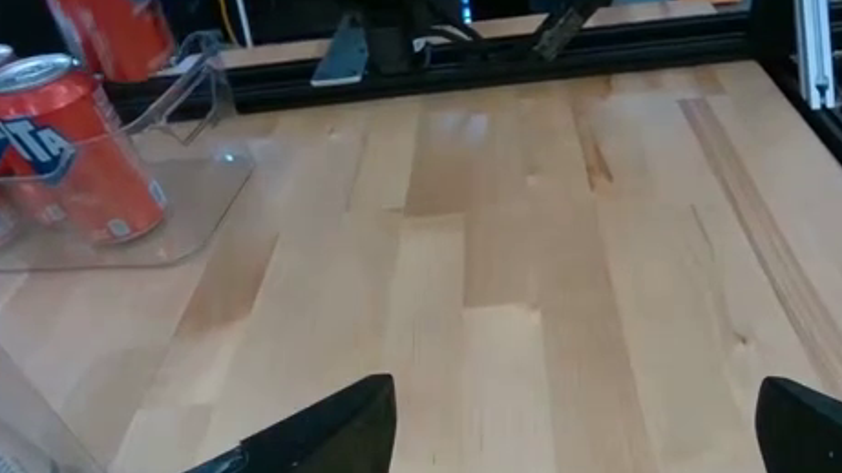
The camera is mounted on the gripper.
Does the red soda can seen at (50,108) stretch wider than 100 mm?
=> No.
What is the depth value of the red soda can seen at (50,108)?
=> 38.4 cm.
